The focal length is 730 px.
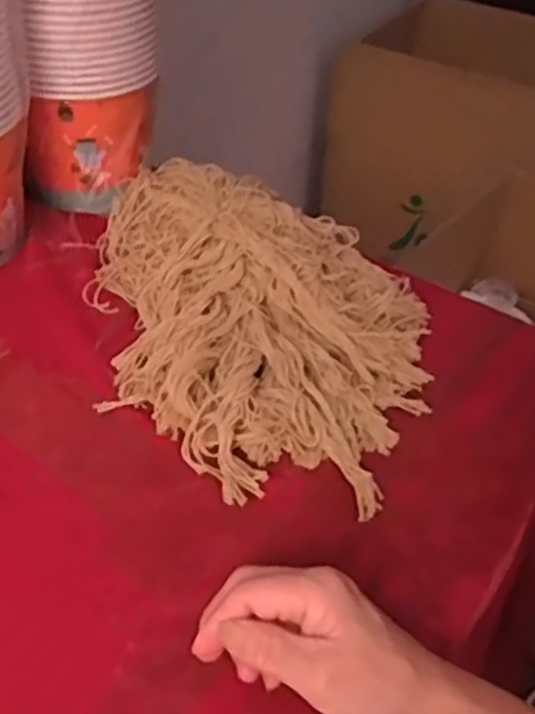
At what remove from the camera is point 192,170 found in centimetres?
69.8

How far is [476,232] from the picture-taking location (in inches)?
50.01

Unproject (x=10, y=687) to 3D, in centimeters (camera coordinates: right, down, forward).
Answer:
(-14.4, 18.5, 40.7)

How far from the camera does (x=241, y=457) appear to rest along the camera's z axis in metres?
0.533

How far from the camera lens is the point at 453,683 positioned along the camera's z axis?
14.83 inches

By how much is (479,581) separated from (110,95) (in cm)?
51.9

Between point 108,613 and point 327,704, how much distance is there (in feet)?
0.501

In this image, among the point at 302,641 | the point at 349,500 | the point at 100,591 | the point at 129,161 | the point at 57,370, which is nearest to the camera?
the point at 302,641

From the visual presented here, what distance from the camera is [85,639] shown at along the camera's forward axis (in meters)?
0.434

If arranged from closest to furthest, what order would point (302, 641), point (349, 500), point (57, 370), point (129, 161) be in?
point (302, 641) → point (349, 500) → point (57, 370) → point (129, 161)

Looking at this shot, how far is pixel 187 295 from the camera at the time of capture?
59.8 cm

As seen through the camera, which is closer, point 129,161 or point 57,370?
point 57,370

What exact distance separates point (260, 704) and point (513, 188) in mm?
924

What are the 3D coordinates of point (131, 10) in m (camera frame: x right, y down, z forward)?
(-0.121, -0.307, 0.639)

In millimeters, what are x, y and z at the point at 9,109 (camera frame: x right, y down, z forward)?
(-221, -212, 618)

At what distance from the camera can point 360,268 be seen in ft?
2.168

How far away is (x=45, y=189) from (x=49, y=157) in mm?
37

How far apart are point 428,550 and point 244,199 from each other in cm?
34.2

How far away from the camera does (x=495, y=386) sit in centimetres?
60.8

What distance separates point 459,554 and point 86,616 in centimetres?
24.6

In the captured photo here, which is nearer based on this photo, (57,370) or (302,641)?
(302,641)

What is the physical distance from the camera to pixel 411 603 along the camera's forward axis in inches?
18.27

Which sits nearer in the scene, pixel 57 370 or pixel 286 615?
pixel 286 615
